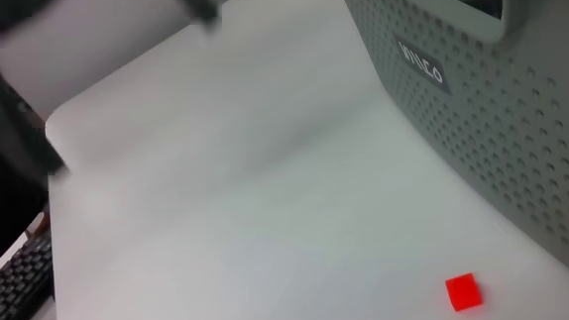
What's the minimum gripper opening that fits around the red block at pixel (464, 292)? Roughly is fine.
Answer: About 2 centimeters.
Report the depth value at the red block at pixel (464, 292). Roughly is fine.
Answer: About 33 centimeters.
